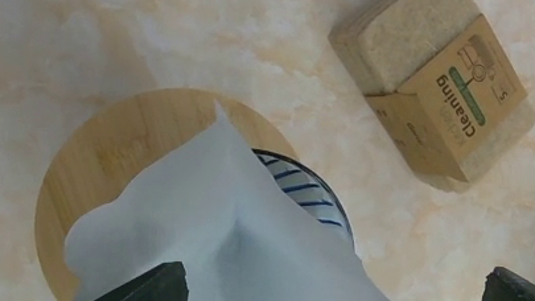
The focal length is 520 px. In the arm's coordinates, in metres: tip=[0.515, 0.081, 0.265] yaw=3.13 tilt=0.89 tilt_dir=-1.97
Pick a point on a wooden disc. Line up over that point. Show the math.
Wooden disc: pixel (140, 128)
Spot straight below the gripper: (323, 278)
Error right in the picture ≈ -0.044 m
Error up in the picture ≈ 0.051 m
Picture right, in the arm's axes = (cos(yaw), sin(yaw)) = (cos(3.13), sin(3.13)) = (-1.000, 0.012)
Picture up, in the arm's axes = (-sin(yaw), cos(yaw)) = (-0.012, -1.000)
Move = error right × picture right + error up × picture up = -0.044 × (-1.000, 0.012) + 0.051 × (-0.012, -1.000) = (0.043, -0.052) m
Target = tip + move = (0.515, 0.081) + (0.043, -0.052) = (0.558, 0.029) m
Length of the move = √(0.043² + (-0.052)²) = 0.067 m
Lined up before moving (within 0.02 m)? 0.067 ≥ 0.02, so no
